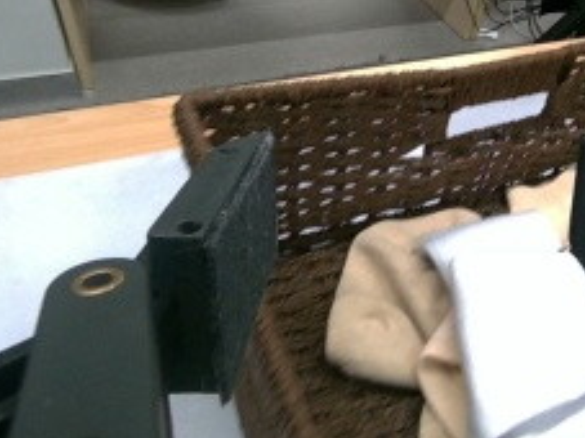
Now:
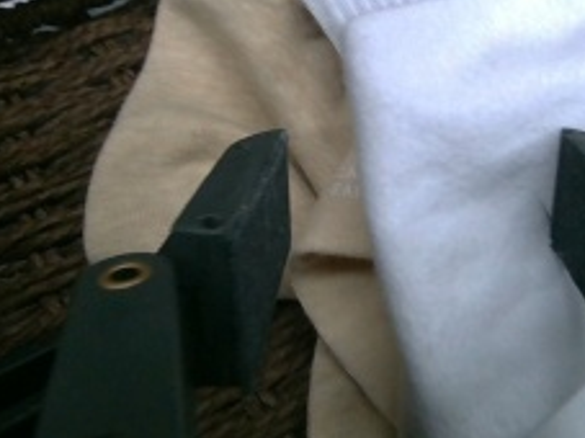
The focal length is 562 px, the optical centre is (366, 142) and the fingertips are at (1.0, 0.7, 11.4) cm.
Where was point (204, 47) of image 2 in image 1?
[372, 268]
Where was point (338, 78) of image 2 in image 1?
[441, 287]
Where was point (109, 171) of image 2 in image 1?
[335, 318]
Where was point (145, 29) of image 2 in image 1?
[339, 257]
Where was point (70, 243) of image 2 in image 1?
[305, 352]
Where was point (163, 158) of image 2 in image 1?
[357, 315]
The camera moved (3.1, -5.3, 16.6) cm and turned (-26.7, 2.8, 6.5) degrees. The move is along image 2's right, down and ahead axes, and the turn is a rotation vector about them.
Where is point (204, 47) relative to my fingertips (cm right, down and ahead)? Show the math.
In image 1: (372, 268)
Lens distortion: small
Corrected for the turn = (372, 268) rotated by (26.7, -2.8, -6.5) degrees = (343, 2)
Parallax in x = 343 − 204 = 139 px
Pixels from centre = 343 − 366 = -23 px
Depth = (focal length × move right − pixels from centre × move ahead) ÷ parallax = (562 × 3.1 − (-23) × 16.6) ÷ 139 = (1742.2 − (-381.8)) ÷ 139 = 2124 ÷ 139 = 15.3 cm
Right of the camera = (x − centre x) × depth ÷ focal length = (204 − 366) × 15.3 ÷ 562 = -4.4 cm
Down from the camera = (y − centre y) × depth ÷ focal length = (47 − 142) × 15.3 ÷ 562 = -2.6 cm
From the fingertips = (right, down, depth) − fingertips = (-4.4, -2.6, 15.3) − (1.0, 0.7, 11.4) = (-5.4, -3.3, 3.9) cm
Between the fingers? no
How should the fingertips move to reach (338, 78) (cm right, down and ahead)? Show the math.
In image 1: (441, 287)
Lens distortion: small
Corrected for the turn = (441, 287) rotated by (26.7, -2.8, -6.5) degrees = (413, 13)
Parallax in x = 413 − 338 = 75 px
Pixels from centre = 413 − 366 = 47 px
Depth = (focal length × move right − pixels from centre × move ahead) ÷ parallax = (562 × 3.1 − 47 × 16.6) ÷ 75 = (1742.2 − 780.2) ÷ 75 = 962 ÷ 75 = 12.8 cm
Right of the camera = (x − centre x) × depth ÷ focal length = (338 − 366) × 12.8 ÷ 562 = -0.6 cm
Down from the camera = (y − centre y) × depth ÷ focal length = (78 − 142) × 12.8 ÷ 562 = -1.5 cm
From the fingertips = (right, down, depth) − fingertips = (-0.6, -1.5, 12.8) − (1.0, 0.7, 11.4) = (-1.6, -2.2, 1.4) cm
Between the fingers? no
